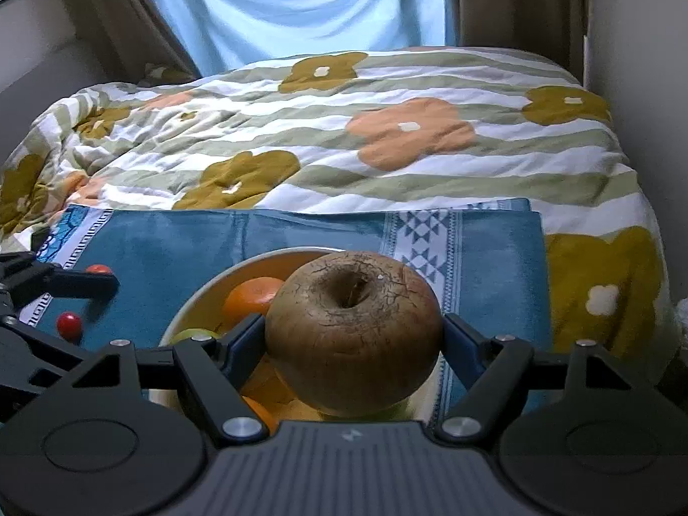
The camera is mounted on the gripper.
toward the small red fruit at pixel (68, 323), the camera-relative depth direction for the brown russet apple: farther
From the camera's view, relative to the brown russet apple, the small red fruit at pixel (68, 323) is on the left.
